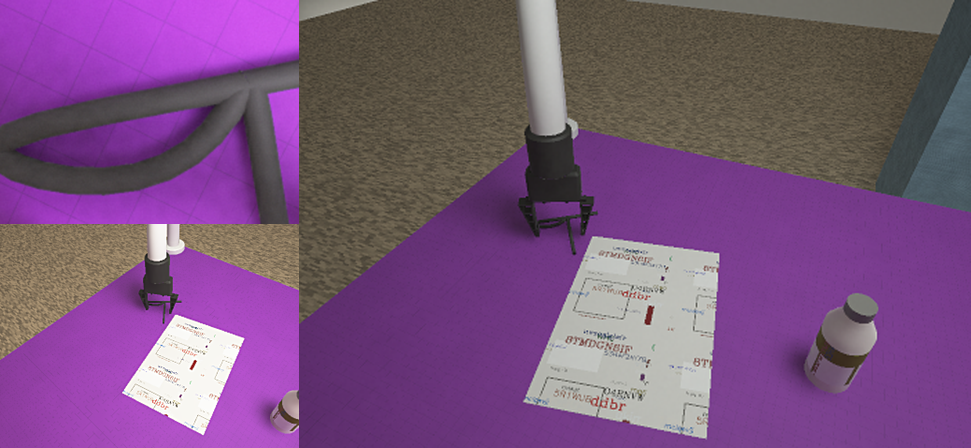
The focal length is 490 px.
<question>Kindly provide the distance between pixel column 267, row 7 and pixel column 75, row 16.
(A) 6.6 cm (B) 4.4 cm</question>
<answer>(B) 4.4 cm</answer>
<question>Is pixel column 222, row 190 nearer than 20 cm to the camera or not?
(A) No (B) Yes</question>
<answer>(B) Yes</answer>
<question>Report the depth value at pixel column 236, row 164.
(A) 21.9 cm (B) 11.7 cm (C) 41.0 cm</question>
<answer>(B) 11.7 cm</answer>
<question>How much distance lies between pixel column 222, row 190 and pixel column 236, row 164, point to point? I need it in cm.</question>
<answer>0.7 cm</answer>
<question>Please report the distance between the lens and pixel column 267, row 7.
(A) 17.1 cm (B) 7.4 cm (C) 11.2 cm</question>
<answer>(C) 11.2 cm</answer>
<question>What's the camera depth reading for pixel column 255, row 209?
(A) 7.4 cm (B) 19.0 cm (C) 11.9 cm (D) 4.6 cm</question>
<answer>(C) 11.9 cm</answer>
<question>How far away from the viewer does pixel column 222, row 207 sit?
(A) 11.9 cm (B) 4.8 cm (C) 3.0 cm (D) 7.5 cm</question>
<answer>(A) 11.9 cm</answer>
